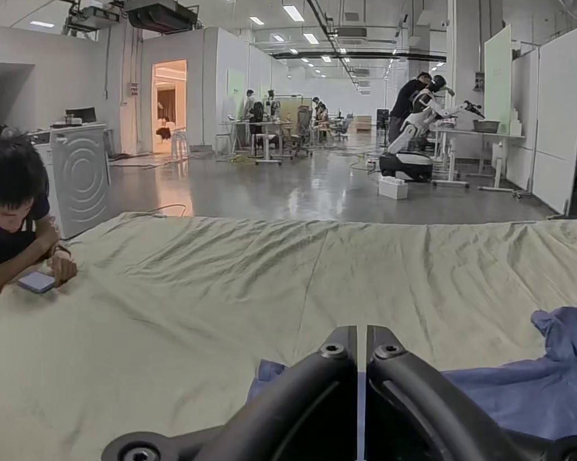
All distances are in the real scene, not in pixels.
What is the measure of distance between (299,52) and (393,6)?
2619 mm

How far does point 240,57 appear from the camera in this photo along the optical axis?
703.9cm

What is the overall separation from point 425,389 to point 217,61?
7616 millimetres

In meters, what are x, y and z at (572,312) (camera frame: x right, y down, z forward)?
(0.508, 0.176, 0.410)

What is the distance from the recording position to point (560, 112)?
2.014m

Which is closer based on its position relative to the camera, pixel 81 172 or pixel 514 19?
pixel 81 172

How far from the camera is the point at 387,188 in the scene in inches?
126.07

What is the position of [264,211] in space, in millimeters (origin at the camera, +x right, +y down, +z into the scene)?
(-233, -179, 3038)

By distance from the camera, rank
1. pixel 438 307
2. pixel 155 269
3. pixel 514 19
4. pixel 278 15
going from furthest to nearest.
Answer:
pixel 278 15, pixel 514 19, pixel 155 269, pixel 438 307

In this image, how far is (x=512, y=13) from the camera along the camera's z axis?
4.264 meters

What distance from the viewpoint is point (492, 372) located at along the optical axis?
35.7 cm

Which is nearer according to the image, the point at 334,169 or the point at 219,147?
the point at 334,169

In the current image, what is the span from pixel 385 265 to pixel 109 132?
7554 millimetres

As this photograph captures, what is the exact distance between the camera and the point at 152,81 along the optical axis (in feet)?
22.127

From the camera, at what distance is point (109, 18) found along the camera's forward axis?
5502 millimetres

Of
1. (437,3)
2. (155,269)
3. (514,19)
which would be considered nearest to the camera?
(155,269)

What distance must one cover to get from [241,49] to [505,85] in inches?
245.09

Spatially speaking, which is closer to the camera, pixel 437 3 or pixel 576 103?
pixel 576 103

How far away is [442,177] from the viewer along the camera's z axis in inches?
152.93

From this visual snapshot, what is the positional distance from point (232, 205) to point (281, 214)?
0.614 m

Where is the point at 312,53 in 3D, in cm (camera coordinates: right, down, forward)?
(40.5, -414.5, 665.6)

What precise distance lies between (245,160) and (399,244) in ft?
17.046

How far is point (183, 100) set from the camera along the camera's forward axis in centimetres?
702.8
